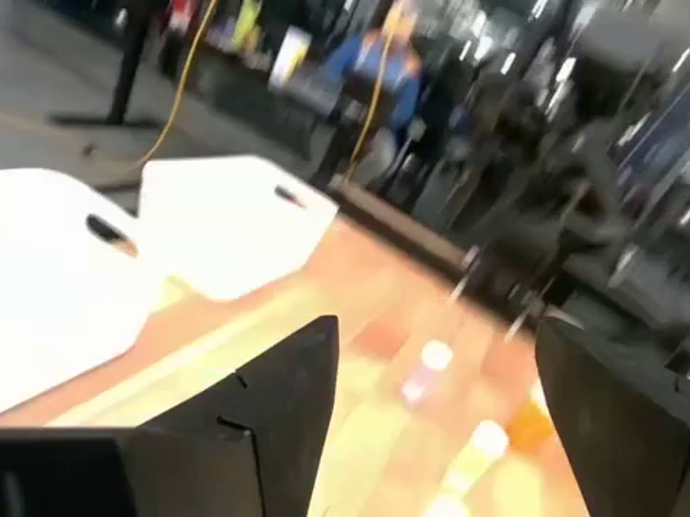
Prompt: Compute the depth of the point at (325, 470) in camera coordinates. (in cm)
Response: 34.7 cm

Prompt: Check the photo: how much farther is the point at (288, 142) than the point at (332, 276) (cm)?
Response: 277.9 cm

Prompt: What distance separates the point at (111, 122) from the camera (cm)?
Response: 276.6 cm

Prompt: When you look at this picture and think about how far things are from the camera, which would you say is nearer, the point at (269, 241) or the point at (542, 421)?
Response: the point at (542, 421)

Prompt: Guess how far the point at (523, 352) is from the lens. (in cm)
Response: 65.4 cm

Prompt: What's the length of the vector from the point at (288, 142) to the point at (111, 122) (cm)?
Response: 110.7 cm

